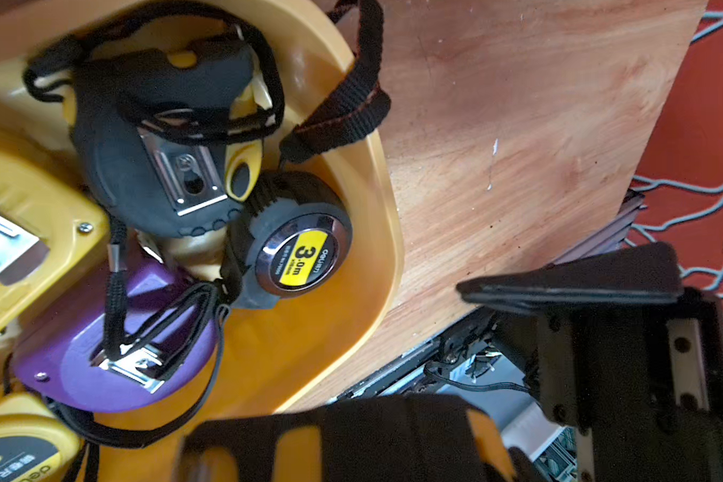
Give me the width of the tape measure at <289, 238>, please. Use mm. Digits only.
60
Give the depth of the black strap at <354, 109> relative to the camera. Use mm. Digits only.
122
The tape measure at <289, 238> is how far from the camera, in mm? Digits only.
163
